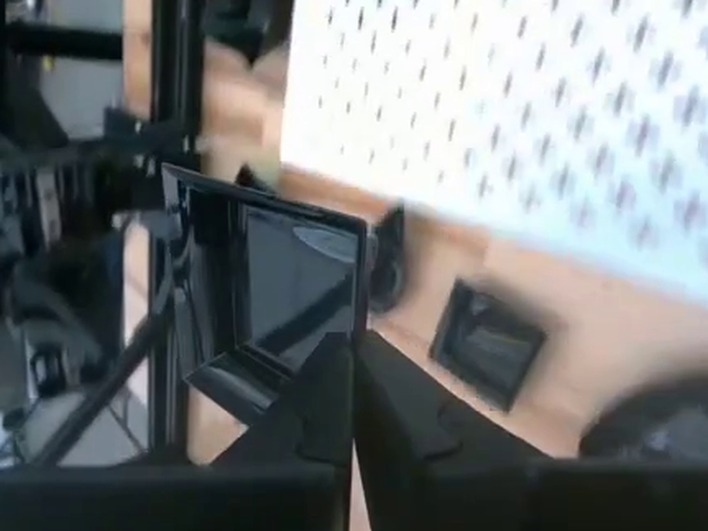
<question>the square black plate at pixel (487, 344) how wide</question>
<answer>5.8 cm</answer>
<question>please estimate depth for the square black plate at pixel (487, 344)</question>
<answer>32.0 cm</answer>
